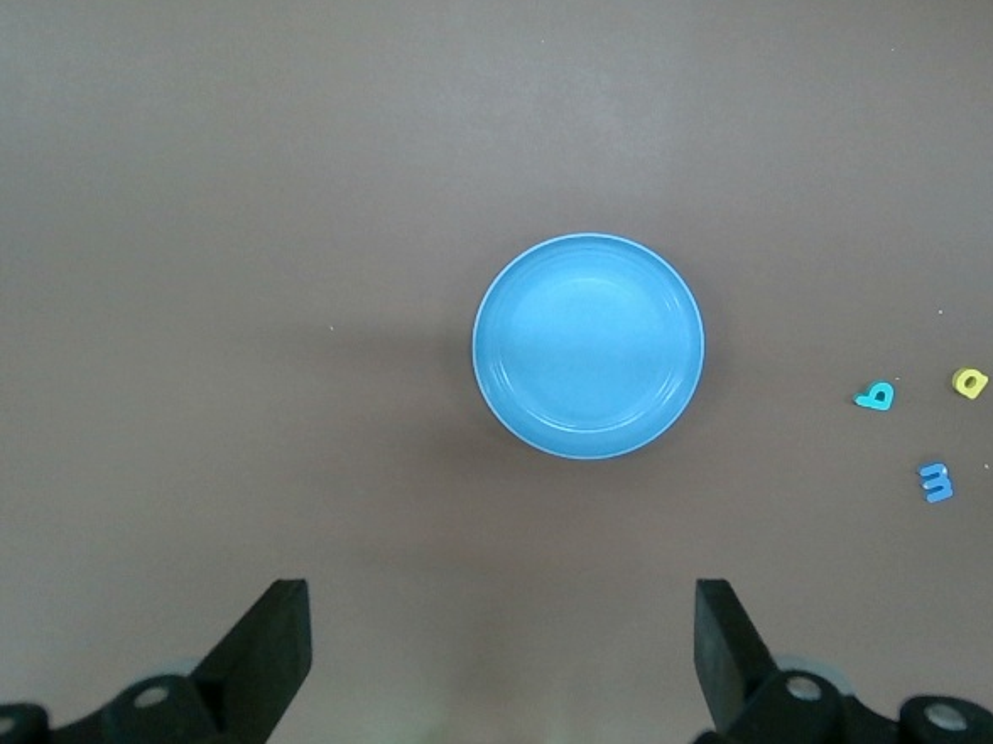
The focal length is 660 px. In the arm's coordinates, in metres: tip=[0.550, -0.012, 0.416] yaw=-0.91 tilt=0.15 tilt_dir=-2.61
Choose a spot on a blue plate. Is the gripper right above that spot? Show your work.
Blue plate: pixel (586, 346)
Spot straight below the gripper: (542, 308)
Offset right in the picture ≈ 0.038 m
Offset up in the picture ≈ -0.034 m
Picture right, in the arm's axes = (cos(yaw), sin(yaw)) = (cos(-0.91), sin(-0.91)) = (0.614, -0.790)
Picture up, in the arm's axes = (-sin(yaw), cos(yaw)) = (0.790, 0.614)
Move = offset right * picture right + offset up * picture up = 0.038 * (0.614, -0.790) + (-0.034) * (0.790, 0.614) = (-0.004, -0.051) m
Target = tip + move = (0.550, -0.012) + (-0.004, -0.051) = (0.546, -0.063) m
Length of the move = sqrt((-0.004)^2 + (-0.051)^2) = 0.051 m
Lined up (within 0.02 m)? 0.051 >= 0.02, so no
